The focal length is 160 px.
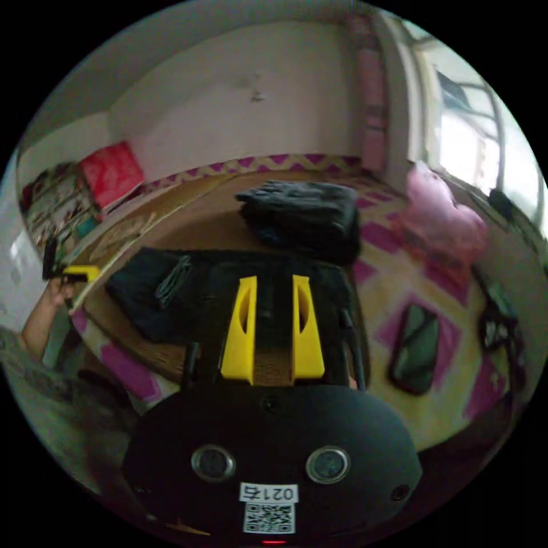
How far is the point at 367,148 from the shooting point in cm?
131.5

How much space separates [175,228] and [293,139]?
192.6 cm

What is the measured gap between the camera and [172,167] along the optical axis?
6.721ft

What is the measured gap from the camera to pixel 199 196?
129.0cm

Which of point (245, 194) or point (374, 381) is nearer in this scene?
point (374, 381)

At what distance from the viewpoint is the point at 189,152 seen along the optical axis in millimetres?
1877

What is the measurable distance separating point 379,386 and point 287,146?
248.1cm

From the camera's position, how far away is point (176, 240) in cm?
75.5

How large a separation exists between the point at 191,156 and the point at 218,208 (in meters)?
1.948

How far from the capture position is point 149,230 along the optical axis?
35.07 inches

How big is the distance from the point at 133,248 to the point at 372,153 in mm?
2406

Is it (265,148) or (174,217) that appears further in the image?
(265,148)

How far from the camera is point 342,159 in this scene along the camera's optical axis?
171.4cm

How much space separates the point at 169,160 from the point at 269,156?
5.698 ft

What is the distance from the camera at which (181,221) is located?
93.0cm

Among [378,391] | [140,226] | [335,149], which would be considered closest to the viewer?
[378,391]

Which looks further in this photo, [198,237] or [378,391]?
[198,237]

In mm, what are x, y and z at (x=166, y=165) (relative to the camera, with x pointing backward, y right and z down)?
(-2015, -1861, -1953)

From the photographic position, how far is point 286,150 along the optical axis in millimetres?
1781

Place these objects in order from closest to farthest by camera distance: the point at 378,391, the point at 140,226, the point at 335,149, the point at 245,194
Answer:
the point at 378,391 → the point at 245,194 → the point at 140,226 → the point at 335,149

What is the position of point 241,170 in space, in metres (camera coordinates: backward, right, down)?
(-2.063, -0.485, -1.597)

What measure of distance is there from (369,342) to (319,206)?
1.354 feet

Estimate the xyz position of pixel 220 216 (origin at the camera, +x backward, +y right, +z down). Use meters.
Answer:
(-0.902, -0.320, -0.370)
